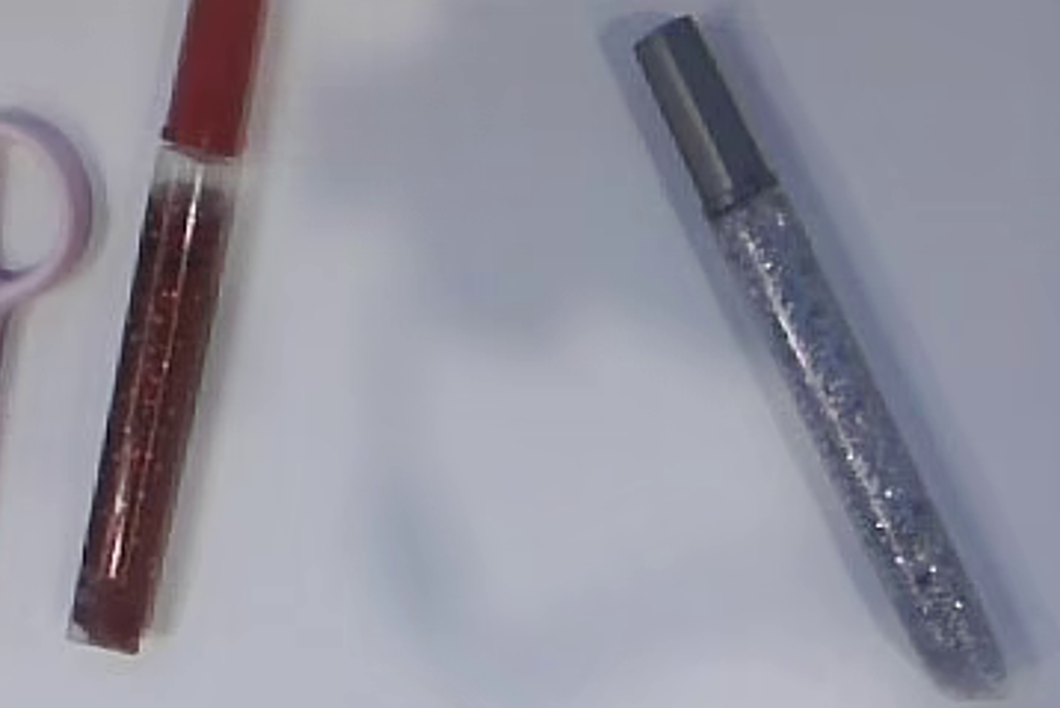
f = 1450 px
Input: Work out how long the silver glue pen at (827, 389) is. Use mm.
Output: 128 millimetres
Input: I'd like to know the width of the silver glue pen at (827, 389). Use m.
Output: 0.013 metres
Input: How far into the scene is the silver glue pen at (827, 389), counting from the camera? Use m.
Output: 0.253 metres
